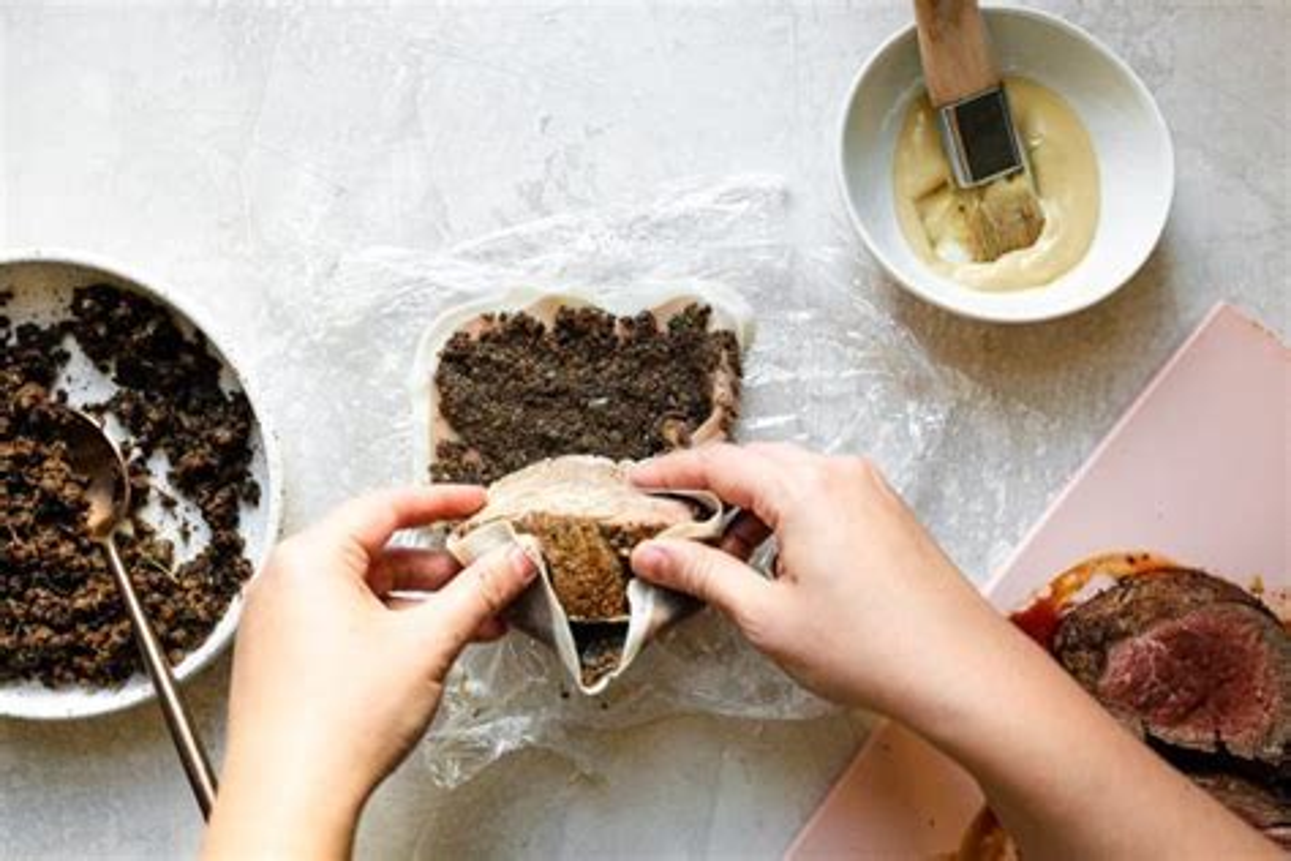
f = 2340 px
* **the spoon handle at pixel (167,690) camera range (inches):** 44
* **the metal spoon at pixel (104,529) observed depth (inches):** 46
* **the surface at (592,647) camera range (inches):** 44
